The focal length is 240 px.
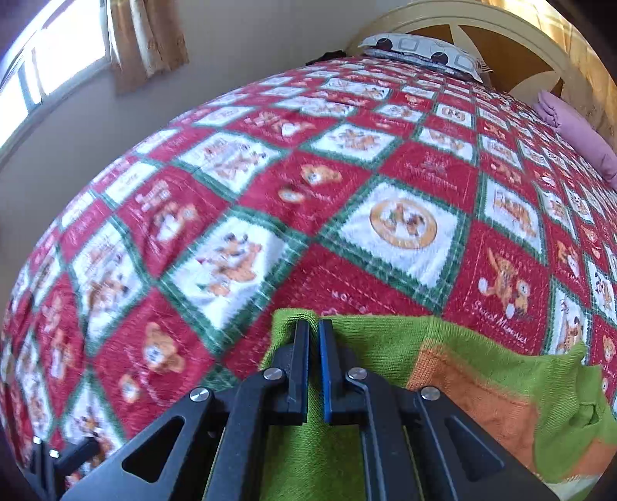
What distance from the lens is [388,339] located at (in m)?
0.11

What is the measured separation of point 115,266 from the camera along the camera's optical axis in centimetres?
17.0

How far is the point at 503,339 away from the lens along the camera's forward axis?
0.352ft

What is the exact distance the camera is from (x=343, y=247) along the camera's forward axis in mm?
153

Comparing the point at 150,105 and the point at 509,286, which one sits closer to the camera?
the point at 509,286

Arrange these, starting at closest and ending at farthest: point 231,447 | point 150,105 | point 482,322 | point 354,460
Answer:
point 231,447
point 354,460
point 482,322
point 150,105

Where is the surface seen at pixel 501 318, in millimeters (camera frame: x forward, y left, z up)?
(113, -123, -34)

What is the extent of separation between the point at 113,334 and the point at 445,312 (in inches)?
9.35

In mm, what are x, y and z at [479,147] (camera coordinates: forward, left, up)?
(243, -240, 168)

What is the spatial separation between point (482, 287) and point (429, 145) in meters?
0.19

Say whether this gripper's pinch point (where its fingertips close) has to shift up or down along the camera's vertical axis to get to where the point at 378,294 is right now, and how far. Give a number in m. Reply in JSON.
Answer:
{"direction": "up", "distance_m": 0.020}

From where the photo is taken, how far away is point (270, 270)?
0.15 m

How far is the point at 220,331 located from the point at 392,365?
9.9 centimetres

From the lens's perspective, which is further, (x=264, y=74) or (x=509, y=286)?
(x=264, y=74)

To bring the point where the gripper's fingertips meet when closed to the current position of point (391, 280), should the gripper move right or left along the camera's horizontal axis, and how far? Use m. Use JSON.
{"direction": "right", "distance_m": 0.048}

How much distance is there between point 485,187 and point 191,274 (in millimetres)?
279

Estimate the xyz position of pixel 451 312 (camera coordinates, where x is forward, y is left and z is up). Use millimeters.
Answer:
(121, -84, -28)

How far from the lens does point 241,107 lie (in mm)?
348

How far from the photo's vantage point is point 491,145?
255 mm

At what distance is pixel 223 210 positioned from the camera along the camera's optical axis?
194mm

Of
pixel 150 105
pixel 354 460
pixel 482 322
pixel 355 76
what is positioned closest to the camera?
pixel 354 460

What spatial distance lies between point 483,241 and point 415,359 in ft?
0.37

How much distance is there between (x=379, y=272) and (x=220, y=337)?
10.4cm

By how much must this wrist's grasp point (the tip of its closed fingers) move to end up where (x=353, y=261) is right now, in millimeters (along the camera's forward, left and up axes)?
(17, -26, 39)

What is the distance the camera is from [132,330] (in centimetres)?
13.6

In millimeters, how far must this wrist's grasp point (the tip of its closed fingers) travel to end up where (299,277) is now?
34

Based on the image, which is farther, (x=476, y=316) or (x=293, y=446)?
(x=476, y=316)
